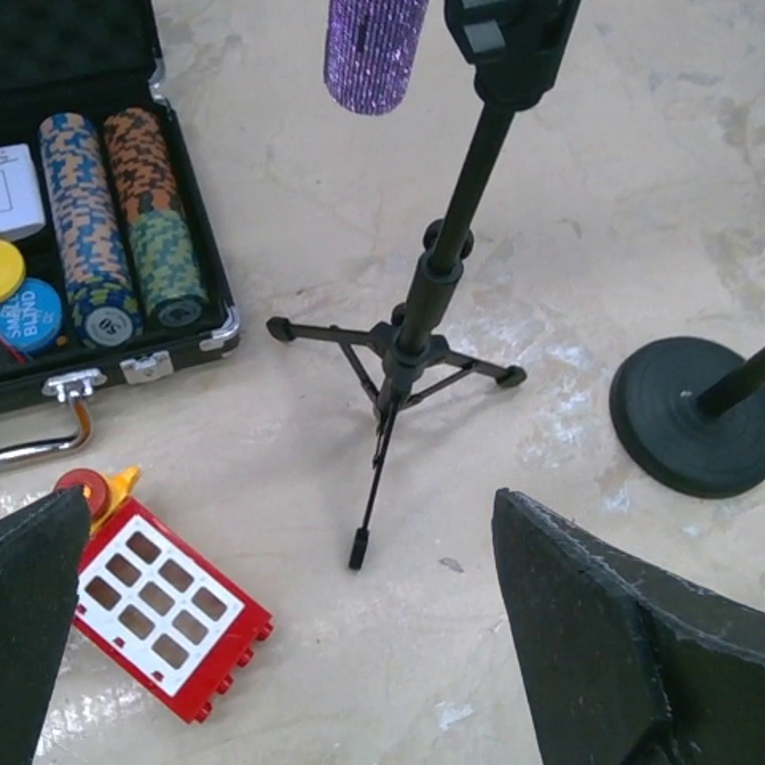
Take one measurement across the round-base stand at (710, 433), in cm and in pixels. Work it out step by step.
True span ≈ 10.7 cm
Opposite edges: (636, 352), (756, 484)
Span in pixels = √((756 - 636)² + (484 - 352)²) = 178 px
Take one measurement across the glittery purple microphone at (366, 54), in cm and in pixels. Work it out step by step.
True span ≈ 3.6 cm
Opposite edges: (325, 51), (413, 58)
Span in pixels = √((413 - 325)² + (58 - 51)²) = 88 px
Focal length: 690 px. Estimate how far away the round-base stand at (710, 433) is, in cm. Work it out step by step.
Depth = focal length · true span / span in pixels = 690 · 10.7 / 178 = 41.5 cm
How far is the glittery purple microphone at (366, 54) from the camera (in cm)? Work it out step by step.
Depth = focal length · true span / span in pixels = 690 · 3.6 / 88 = 28.2 cm
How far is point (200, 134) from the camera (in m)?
0.52
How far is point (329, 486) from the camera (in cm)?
41.0
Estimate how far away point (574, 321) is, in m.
0.47
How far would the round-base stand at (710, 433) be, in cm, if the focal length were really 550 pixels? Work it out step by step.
Depth = focal length · true span / span in pixels = 550 · 10.7 / 178 = 33.1 cm
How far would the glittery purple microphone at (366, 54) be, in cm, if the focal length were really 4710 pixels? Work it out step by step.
Depth = focal length · true span / span in pixels = 4710 · 3.6 / 88 = 192.7 cm
